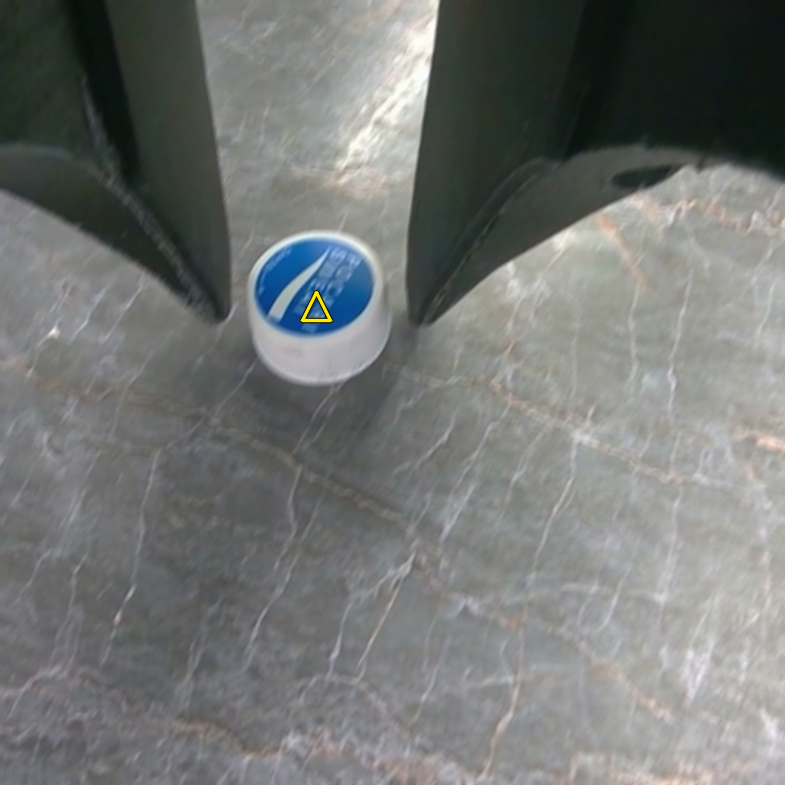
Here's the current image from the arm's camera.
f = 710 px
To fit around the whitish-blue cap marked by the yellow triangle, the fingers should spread 1.1 inches.
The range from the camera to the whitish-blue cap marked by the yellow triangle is 5.6 inches.
